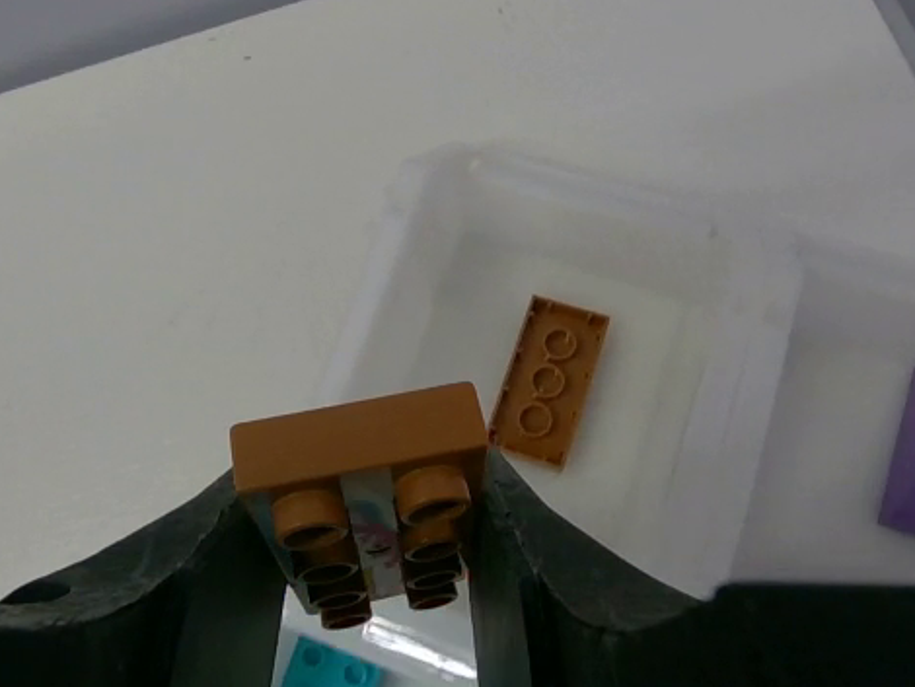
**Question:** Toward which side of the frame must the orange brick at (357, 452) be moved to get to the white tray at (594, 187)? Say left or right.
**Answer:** right

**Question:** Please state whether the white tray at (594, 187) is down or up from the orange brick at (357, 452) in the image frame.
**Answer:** up

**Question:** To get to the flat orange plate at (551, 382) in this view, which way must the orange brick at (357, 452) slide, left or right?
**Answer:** right

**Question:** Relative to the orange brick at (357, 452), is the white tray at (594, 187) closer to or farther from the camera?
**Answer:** farther

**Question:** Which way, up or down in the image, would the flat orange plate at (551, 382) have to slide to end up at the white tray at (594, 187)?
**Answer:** up

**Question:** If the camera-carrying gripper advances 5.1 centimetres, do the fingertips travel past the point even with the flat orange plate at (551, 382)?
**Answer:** Nope

